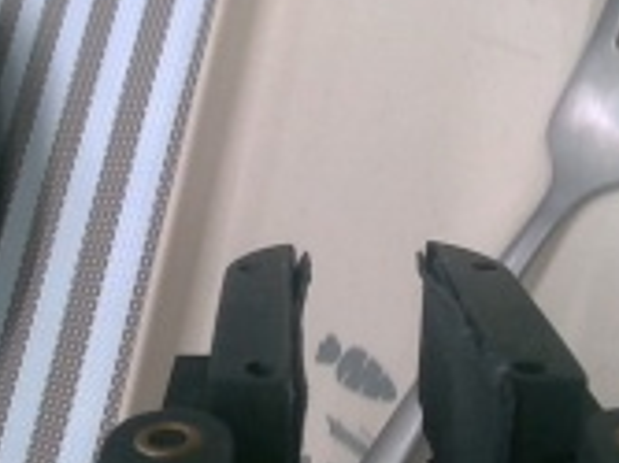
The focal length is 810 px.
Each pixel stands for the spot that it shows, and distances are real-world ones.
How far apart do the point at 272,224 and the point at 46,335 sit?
2.90 inches

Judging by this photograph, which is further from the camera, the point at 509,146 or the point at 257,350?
the point at 509,146

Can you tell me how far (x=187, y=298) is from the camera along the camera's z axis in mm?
183

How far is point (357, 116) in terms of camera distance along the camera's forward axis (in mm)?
179

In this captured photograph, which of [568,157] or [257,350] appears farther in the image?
[568,157]

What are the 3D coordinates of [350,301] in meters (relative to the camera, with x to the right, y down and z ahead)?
(0.008, 0.015, 0.167)

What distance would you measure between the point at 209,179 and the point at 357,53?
4.5 cm

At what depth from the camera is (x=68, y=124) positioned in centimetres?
23.1

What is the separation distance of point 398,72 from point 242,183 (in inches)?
1.72

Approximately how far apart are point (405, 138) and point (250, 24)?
53 mm

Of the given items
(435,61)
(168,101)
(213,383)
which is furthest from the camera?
(168,101)

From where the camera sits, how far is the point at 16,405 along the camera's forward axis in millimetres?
208

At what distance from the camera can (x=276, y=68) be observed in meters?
0.195

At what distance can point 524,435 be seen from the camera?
2.93 inches

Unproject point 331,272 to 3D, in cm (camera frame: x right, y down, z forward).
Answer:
(0.4, 0.9, 17.1)

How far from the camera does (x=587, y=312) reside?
5.64 inches

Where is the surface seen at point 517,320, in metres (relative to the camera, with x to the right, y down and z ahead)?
(0.022, 0.009, 0.085)

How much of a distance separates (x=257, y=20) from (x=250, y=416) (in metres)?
0.142

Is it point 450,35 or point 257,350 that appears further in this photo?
point 450,35

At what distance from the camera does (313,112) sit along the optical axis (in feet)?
0.608

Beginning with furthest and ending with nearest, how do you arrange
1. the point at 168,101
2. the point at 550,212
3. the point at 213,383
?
the point at 168,101 → the point at 550,212 → the point at 213,383

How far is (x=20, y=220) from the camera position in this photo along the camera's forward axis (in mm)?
229

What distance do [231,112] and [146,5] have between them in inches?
2.26
